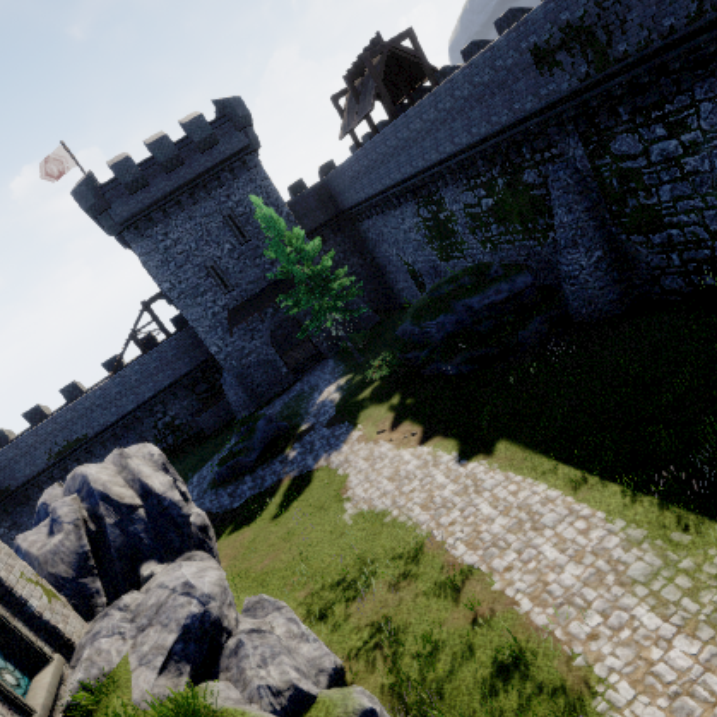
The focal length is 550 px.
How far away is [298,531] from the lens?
740 inches

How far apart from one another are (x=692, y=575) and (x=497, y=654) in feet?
12.8

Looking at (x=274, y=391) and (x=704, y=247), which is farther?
(x=274, y=391)

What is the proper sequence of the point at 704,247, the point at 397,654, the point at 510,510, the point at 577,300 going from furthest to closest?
the point at 577,300, the point at 704,247, the point at 510,510, the point at 397,654

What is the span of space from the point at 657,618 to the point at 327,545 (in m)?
10.1

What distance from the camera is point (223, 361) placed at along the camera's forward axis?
126 feet

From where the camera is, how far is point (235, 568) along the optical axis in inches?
718

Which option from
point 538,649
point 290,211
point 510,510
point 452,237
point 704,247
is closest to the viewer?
point 538,649

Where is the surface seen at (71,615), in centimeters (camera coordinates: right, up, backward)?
(-589, -530, -1112)

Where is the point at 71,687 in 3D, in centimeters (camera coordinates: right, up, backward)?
(-508, -584, -946)

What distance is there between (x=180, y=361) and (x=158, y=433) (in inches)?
221

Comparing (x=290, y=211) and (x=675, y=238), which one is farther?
(x=290, y=211)

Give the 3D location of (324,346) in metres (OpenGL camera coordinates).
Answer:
(-2.40, 0.73, -40.10)

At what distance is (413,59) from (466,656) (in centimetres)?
2848

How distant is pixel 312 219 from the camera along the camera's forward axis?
41.7 meters

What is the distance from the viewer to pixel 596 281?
66.7 feet

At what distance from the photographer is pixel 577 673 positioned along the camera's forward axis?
8.86 meters

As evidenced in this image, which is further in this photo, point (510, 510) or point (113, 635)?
point (510, 510)

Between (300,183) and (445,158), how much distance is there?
72.0 feet

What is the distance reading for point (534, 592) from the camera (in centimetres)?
1095

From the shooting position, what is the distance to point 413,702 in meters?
9.88

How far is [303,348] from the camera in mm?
44513

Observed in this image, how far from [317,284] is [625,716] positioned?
85.7ft
